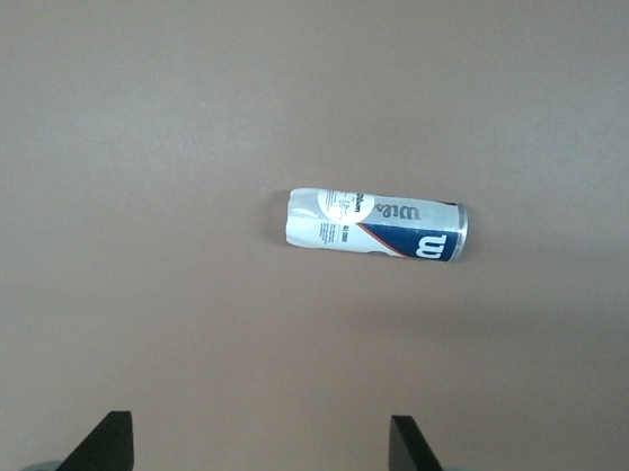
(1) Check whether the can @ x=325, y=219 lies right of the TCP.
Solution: Yep.
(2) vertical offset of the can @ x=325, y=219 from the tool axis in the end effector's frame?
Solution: Up by 9.7 cm.
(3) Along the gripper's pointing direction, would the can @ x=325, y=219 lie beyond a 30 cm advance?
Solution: Yep.
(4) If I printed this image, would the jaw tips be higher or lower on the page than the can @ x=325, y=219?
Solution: Lower.
